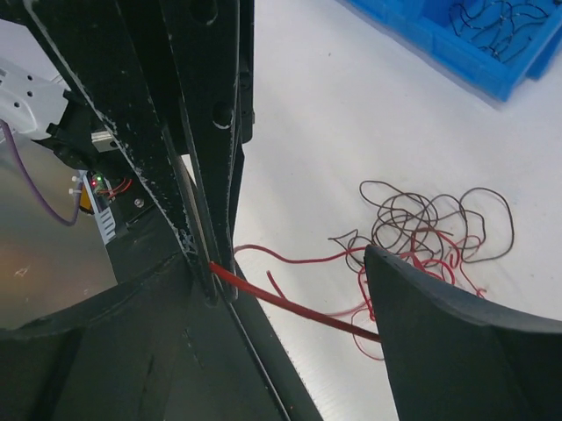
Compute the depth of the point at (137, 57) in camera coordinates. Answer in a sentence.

The point at (137, 57) lies at roughly 9.8 cm from the camera.

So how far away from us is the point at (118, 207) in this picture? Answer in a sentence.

In camera coordinates, the point at (118, 207) has a depth of 52.1 cm.

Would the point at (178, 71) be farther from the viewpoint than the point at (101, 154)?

No.

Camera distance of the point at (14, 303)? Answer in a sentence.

The camera is separated from the point at (14, 303) by 52.8 cm.

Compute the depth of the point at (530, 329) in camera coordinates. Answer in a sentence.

Relative to the camera, the point at (530, 329) sits at a depth of 6.0 cm.

